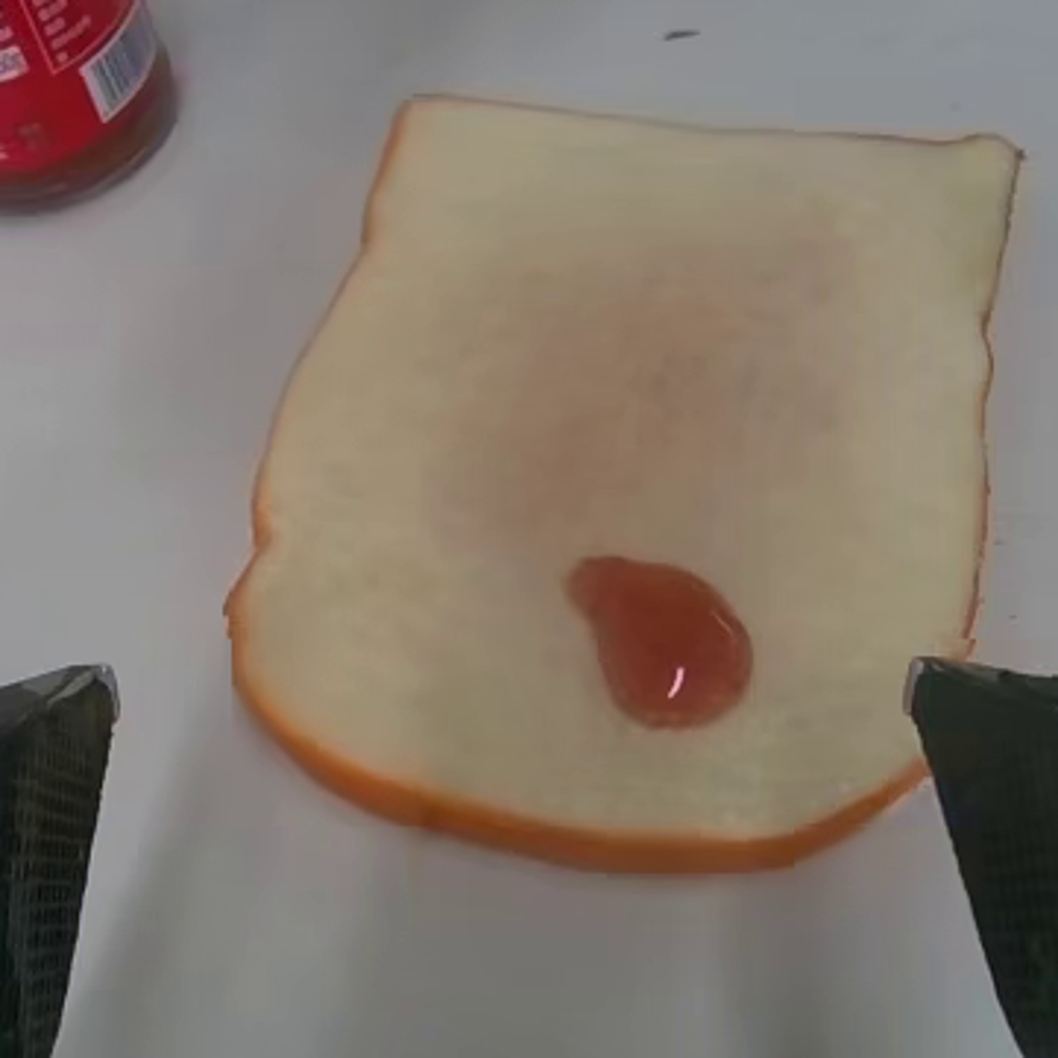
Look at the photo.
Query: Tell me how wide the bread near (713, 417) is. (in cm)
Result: 10.4 centimeters
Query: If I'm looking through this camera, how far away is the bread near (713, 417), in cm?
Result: 16.9 centimeters
